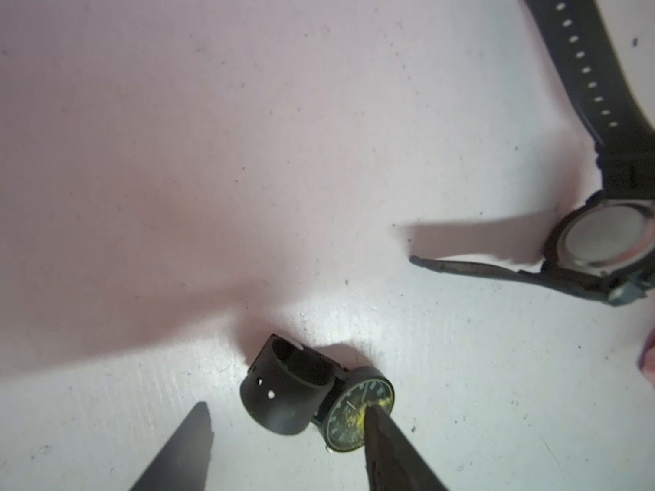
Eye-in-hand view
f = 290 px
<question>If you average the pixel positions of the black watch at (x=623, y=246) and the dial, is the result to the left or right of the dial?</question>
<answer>Right</answer>
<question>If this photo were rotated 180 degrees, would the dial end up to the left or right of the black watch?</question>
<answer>Right</answer>
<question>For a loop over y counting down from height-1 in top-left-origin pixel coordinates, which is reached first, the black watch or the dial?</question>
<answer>The dial</answer>
